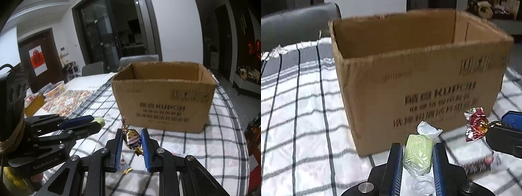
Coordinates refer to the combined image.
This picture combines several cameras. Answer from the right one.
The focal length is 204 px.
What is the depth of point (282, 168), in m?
0.238
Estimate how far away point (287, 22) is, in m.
0.585
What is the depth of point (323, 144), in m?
0.284
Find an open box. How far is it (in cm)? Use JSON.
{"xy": [420, 71], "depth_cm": 21.9}
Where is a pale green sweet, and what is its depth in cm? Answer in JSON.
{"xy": [418, 159], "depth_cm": 12.7}
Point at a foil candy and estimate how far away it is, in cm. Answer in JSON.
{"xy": [475, 123], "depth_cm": 14.2}
